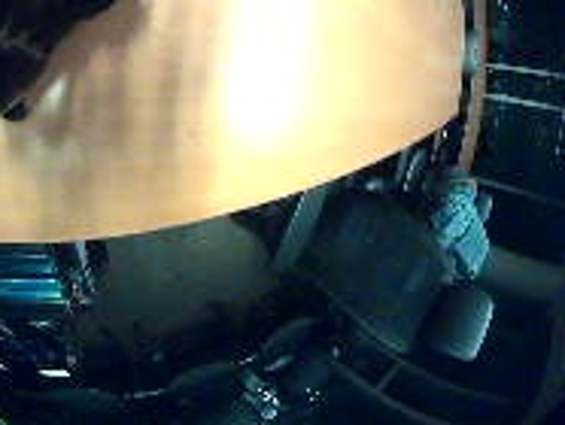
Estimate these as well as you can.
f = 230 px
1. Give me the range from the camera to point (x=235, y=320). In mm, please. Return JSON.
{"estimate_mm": 2165}
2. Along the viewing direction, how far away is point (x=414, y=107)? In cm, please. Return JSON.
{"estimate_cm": 70.7}
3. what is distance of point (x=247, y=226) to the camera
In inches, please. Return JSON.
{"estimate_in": 24.4}
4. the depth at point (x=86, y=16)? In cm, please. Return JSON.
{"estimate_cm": 8.6}
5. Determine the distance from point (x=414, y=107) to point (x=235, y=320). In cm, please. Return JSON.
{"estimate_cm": 218.5}
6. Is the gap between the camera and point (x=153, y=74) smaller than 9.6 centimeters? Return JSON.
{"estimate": false}
